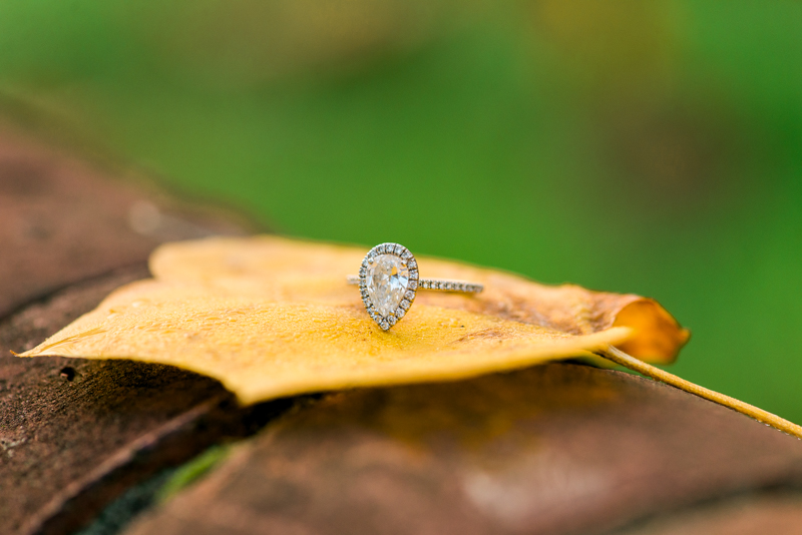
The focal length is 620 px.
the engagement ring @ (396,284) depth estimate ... 85 millimeters
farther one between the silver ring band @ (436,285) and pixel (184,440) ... the silver ring band @ (436,285)
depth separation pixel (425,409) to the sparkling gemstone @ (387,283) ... 24 millimeters
